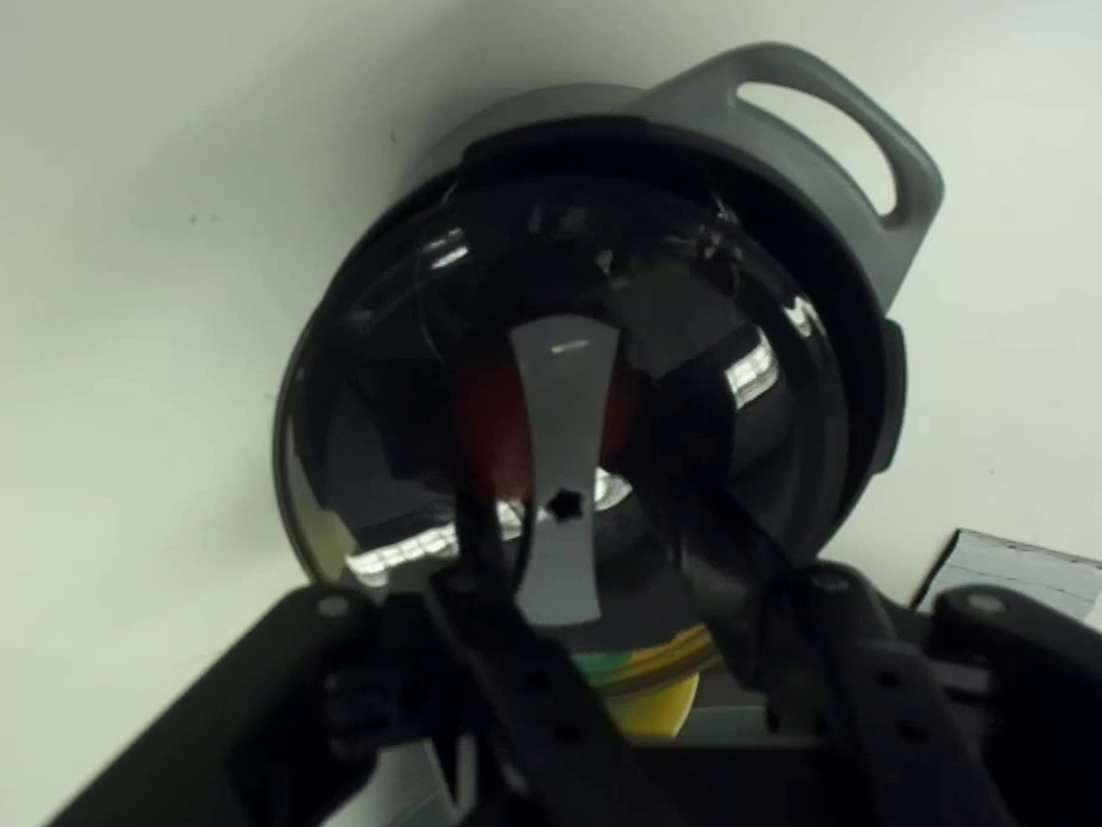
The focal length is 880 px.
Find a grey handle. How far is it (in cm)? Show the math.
Position in the image: (694, 102)
Opposite edges: (700, 65), (923, 238)
Span in pixels = sqrt((923 - 700)^2 + (238 - 65)^2) = 282 px
Real span: about 5.1 cm
Distance = focal length * real span / span in pixels = 880 * 5.1 / 282 = 15.9 cm
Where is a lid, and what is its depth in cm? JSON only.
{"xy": [567, 319], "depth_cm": 15.0}
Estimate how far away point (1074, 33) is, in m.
0.212
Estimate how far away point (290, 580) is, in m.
0.304
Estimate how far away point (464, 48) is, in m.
0.220
